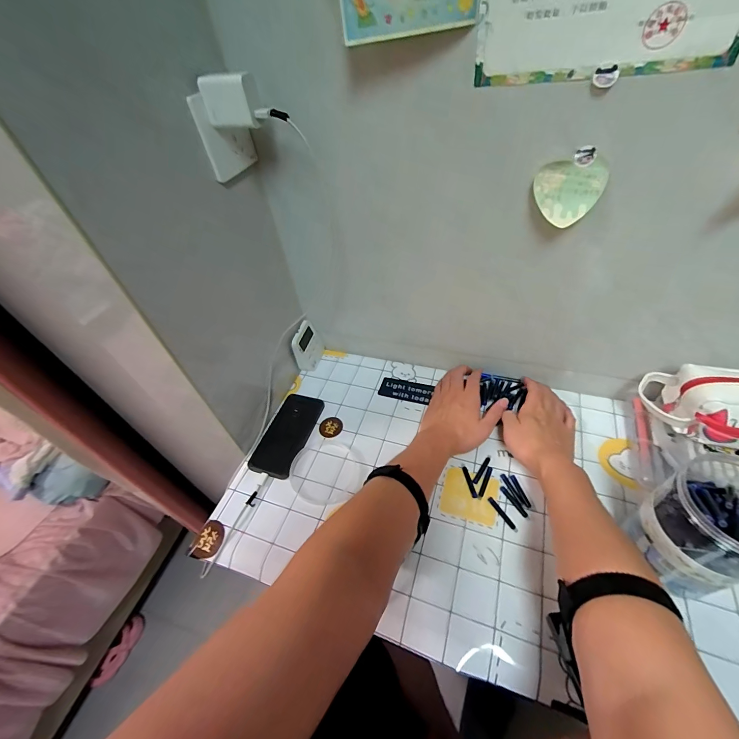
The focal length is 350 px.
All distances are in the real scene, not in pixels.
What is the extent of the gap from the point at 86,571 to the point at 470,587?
0.90 m

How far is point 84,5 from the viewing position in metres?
0.30

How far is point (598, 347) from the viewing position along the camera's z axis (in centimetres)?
54.3

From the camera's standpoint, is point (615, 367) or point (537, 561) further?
point (615, 367)

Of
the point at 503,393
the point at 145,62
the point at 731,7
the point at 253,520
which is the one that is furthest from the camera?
the point at 503,393

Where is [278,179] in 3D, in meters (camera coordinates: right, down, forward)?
(-0.132, -0.274, 0.504)

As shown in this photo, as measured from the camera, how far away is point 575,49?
1.027 ft

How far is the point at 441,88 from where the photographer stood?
37.2 cm

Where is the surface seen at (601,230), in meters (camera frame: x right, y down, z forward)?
(0.275, -0.165, 0.414)

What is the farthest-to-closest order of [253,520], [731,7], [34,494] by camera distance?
[34,494] > [253,520] > [731,7]

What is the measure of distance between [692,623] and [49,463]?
1157mm

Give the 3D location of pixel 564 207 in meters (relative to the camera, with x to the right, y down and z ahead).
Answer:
(0.215, -0.179, 0.387)

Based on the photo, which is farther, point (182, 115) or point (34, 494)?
point (34, 494)

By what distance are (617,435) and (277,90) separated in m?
0.67

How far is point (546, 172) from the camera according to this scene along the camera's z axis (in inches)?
14.89

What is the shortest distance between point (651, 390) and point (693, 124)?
35.2 centimetres

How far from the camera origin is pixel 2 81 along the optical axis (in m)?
0.25

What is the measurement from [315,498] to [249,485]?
4.12 inches

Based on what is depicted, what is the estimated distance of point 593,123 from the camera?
34.4 centimetres

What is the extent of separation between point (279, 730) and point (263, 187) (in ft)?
1.89

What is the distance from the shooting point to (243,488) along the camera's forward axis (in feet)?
1.75

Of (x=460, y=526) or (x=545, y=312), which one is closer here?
(x=460, y=526)

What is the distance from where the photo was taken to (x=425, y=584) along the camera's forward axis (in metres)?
0.43
